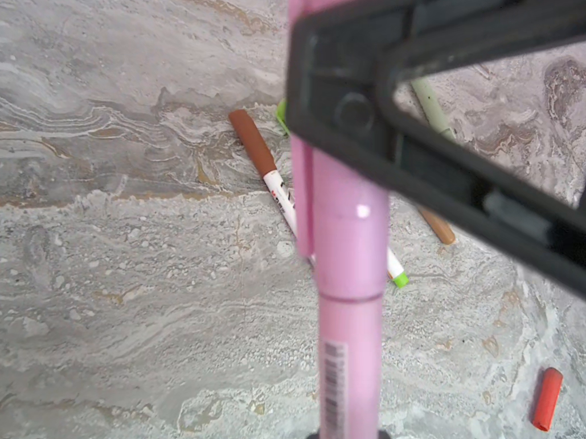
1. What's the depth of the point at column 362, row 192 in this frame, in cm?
6.5
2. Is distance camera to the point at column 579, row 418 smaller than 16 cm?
No.
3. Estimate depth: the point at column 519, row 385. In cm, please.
25.9
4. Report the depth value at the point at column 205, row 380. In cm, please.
20.5
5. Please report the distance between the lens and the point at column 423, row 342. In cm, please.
24.7
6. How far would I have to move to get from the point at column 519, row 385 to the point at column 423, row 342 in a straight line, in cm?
8.8
